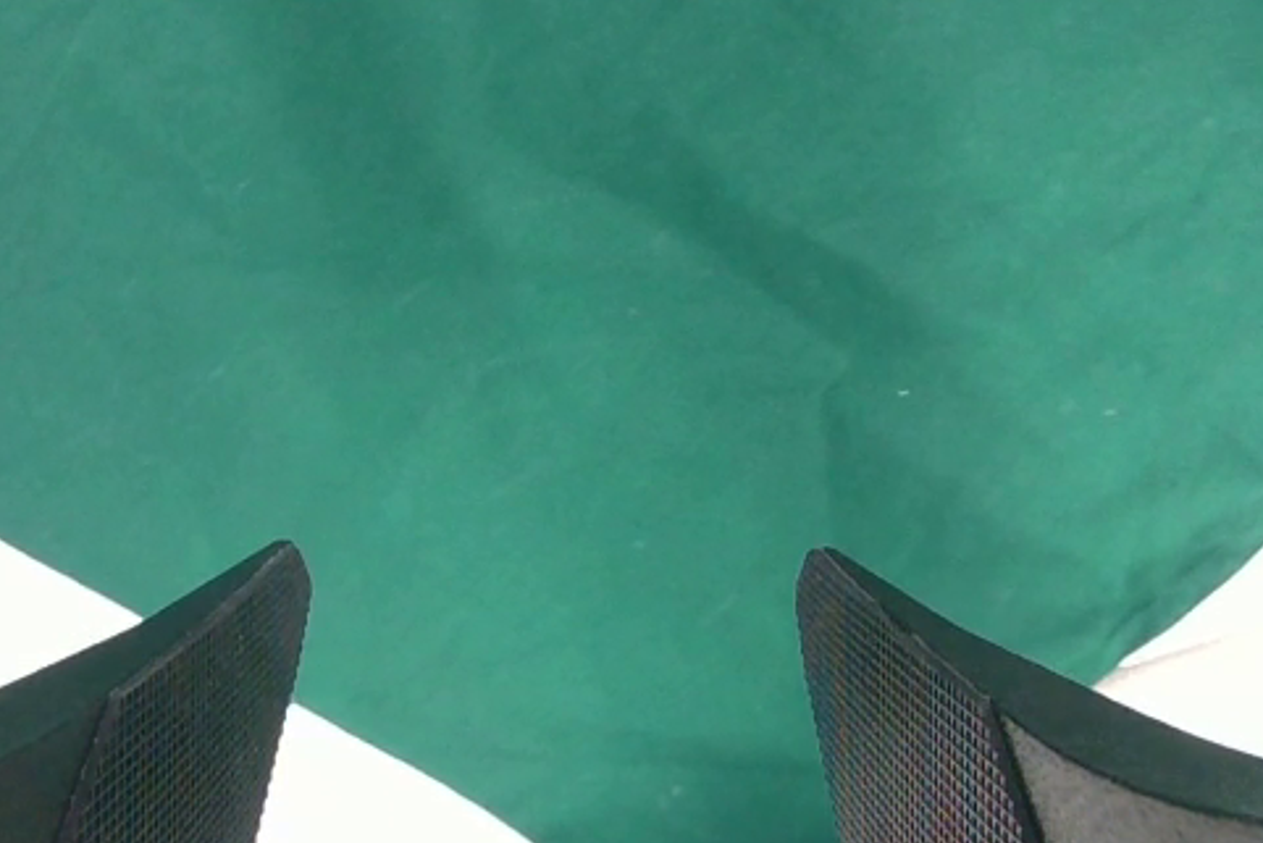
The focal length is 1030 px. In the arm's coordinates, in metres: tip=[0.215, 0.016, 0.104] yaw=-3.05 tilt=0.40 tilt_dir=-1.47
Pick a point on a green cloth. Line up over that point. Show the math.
Green cloth: pixel (568, 211)
Where the gripper would land: (556, 334)
Error right in the image ≈ 0.003 m
Error up in the image ≈ 0.028 m
Image right, in the arm's axes = (cos(yaw), sin(yaw)) = (cos(-3.05), sin(-3.05)) = (-0.996, -0.091)
Image up, in the arm's axes = (-sin(yaw), cos(yaw)) = (0.091, -0.996)
Move = error right × image right + error up × image up = 0.003 × (-0.996, -0.091) + 0.028 × (0.091, -0.996) = (0.000, -0.028) m
Goal = tip + move = (0.215, 0.016) + (0.000, -0.028) = (0.215, -0.012) m
Distance to move = √(0.000² + (-0.028)²) = 0.028 m
Lined up before the move (within 0.02 m)? 0.028 ≥ 0.02, so no
